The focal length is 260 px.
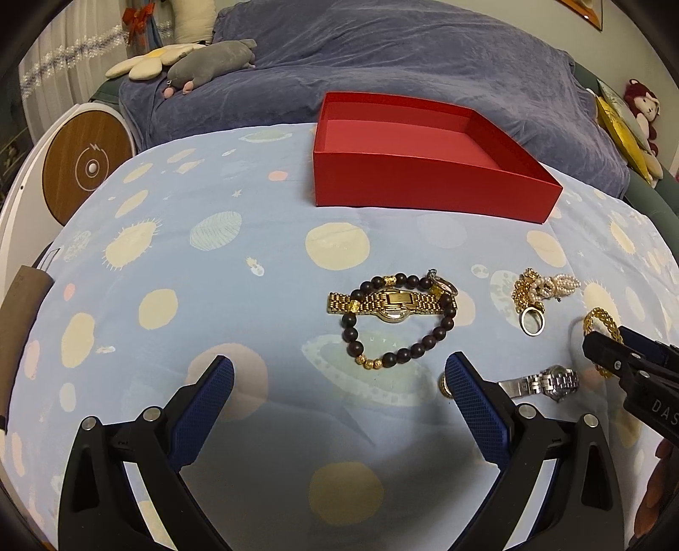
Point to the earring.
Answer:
(444,386)

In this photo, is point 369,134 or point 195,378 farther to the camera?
point 369,134

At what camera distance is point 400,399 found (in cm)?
12.0

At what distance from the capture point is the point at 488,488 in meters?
0.086

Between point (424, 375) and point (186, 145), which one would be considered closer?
point (424, 375)

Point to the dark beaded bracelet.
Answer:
(354, 339)

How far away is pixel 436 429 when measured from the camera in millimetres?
110

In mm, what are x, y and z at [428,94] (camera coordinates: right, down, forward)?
(266, -581, 616)

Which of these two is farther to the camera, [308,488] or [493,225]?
[493,225]

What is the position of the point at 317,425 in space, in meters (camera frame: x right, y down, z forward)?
(-0.011, 0.067, 0.112)

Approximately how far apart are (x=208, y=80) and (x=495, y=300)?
1.147 metres

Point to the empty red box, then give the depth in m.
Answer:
(425, 187), 0.192 m

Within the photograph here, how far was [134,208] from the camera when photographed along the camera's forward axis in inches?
8.74

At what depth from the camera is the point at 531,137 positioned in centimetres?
61.1

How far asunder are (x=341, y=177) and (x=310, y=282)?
0.278 feet

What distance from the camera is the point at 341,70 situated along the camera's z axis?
727 mm

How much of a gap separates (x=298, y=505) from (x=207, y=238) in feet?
0.626

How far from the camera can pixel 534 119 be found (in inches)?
23.63

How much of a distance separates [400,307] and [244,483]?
0.126m

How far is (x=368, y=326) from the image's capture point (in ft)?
0.480

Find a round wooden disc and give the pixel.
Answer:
(87, 165)

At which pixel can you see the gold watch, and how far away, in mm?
(399, 301), 147 mm
